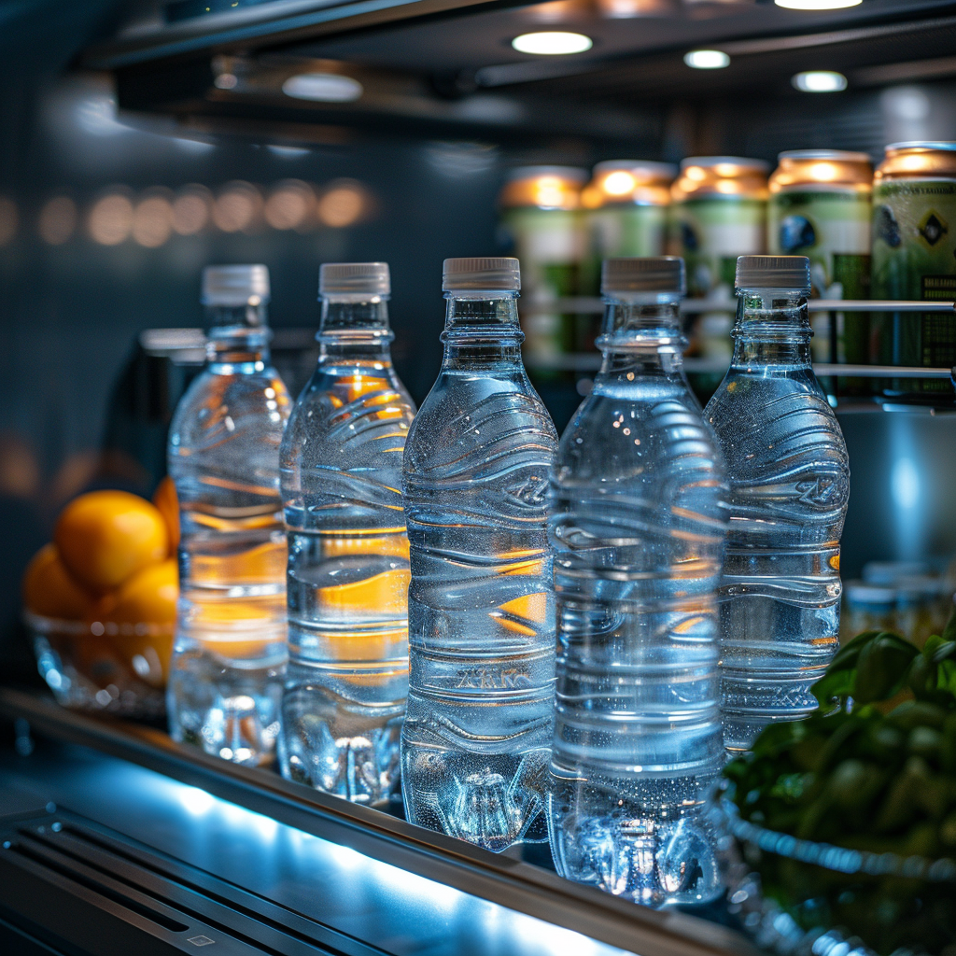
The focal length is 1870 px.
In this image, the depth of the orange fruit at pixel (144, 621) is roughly 90.9 cm.
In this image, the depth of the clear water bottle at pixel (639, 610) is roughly 66.8 cm.
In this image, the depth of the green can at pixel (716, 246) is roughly 93.5 cm.
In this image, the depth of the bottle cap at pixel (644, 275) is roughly 65.1 cm.
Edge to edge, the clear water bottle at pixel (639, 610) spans 5.6 cm.
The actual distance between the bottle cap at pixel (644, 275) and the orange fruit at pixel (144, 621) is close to 36.7 cm.
